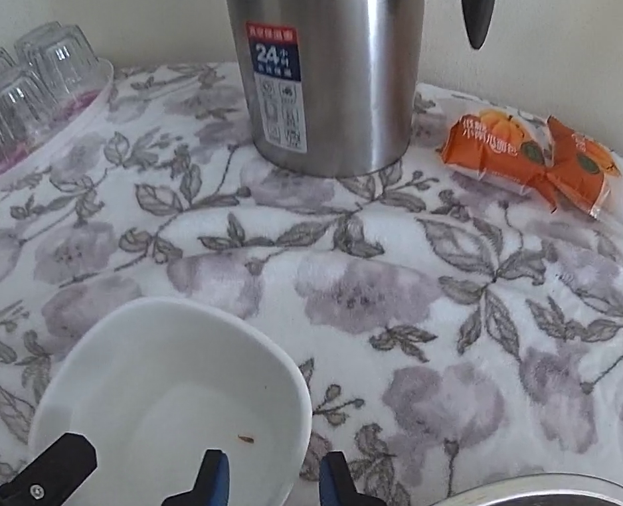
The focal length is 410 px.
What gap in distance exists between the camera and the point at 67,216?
0.953ft

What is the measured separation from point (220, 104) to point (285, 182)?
136 mm

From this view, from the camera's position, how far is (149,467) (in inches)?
6.87

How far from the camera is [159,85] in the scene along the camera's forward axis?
0.41 m

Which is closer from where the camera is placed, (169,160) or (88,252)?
(88,252)

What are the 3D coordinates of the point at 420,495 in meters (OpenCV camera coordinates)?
(0.056, 0.112, 0.166)

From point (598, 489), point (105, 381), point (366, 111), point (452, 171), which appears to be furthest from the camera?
point (452, 171)

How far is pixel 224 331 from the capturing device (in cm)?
16.0

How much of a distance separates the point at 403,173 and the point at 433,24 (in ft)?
0.65

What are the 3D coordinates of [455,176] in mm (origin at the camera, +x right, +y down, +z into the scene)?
(110, -63, 298)

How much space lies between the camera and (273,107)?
0.870 feet

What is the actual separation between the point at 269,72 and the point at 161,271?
142 mm

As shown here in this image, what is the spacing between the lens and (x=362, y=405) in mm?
196

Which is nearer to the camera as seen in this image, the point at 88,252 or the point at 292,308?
the point at 292,308

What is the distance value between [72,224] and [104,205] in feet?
0.10

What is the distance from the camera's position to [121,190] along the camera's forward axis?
0.30 m

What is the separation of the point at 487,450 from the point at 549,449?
4.0 centimetres

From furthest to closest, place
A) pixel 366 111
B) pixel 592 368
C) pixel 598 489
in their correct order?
pixel 366 111, pixel 592 368, pixel 598 489

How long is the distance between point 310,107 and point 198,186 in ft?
0.34

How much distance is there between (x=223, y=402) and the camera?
0.643ft

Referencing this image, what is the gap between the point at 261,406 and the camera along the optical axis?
0.640 ft

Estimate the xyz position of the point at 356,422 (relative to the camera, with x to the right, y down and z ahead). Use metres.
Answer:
(0.024, 0.084, 0.190)

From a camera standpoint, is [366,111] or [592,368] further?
[366,111]
